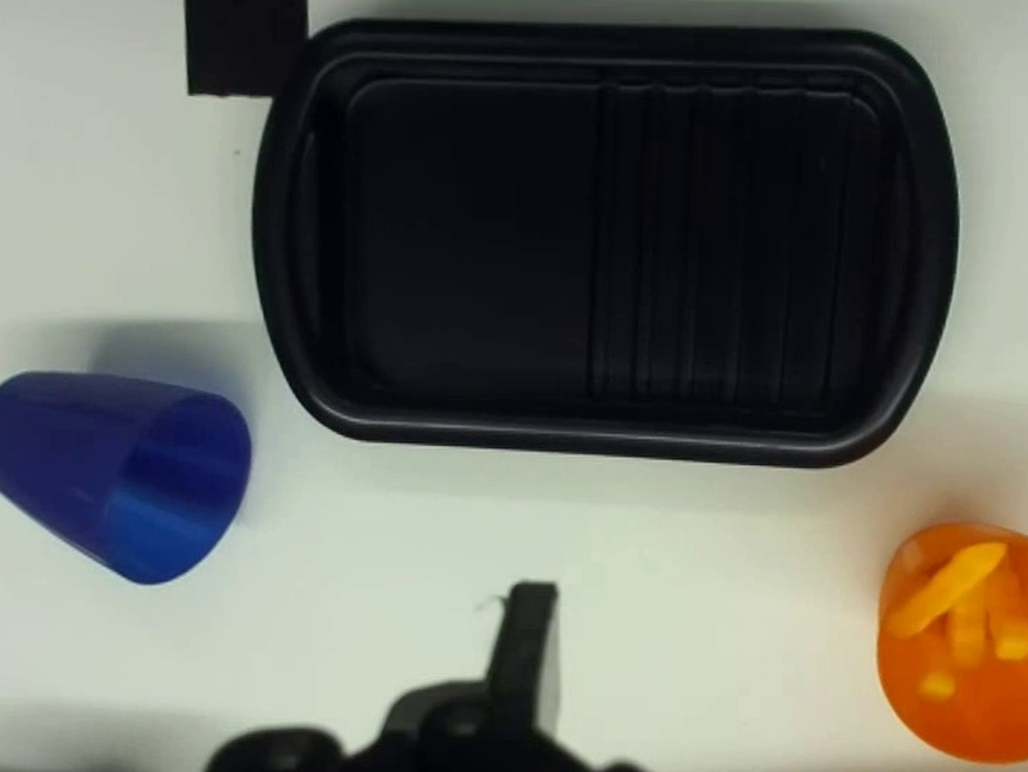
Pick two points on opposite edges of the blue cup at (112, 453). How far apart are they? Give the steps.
Physical size ≈ 6.6 cm
Edge pixels: (61, 538), (155, 382)
Size in the image = sqrt((155 - 61)^2 + (538 - 382)^2) = 182 px
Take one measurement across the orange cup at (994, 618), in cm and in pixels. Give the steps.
Physical size ≈ 8.4 cm
Edge pixels: (982, 761), (1002, 530)
Size in the image = sqrt((1002 - 982)^2 + (761 - 530)^2) = 232 px
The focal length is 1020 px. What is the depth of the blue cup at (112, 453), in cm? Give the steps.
Depth = focal length * physical size / size in the image = 1020 * 6.6 / 182 = 37.0 cm
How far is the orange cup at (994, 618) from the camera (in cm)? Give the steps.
Depth = focal length * physical size / size in the image = 1020 * 8.4 / 232 = 36.9 cm
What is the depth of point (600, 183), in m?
0.397
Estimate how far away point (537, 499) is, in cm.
42.3
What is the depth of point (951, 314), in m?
0.394
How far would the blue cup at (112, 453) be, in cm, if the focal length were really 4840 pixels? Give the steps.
Depth = focal length * physical size / size in the image = 4840 * 6.6 / 182 = 175.5 cm
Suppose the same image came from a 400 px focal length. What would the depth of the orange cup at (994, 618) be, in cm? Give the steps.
Depth = focal length * physical size / size in the image = 400 * 8.4 / 232 = 14.5 cm
